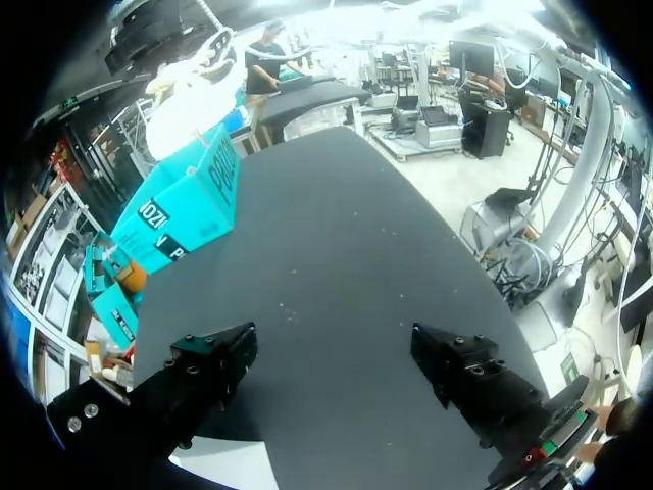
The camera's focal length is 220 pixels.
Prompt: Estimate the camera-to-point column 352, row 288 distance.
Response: About 29.2 centimetres.

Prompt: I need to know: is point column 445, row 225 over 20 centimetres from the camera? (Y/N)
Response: Y.

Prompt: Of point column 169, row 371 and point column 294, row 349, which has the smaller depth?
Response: Closer: point column 169, row 371

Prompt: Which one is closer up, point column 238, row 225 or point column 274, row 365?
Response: Point column 274, row 365 is closer to the camera.

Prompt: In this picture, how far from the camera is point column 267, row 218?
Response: Its depth is about 42.1 centimetres.

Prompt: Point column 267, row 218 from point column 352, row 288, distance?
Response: Just about 23.5 centimetres.

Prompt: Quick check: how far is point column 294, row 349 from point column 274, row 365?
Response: That's roughly 3.5 centimetres.

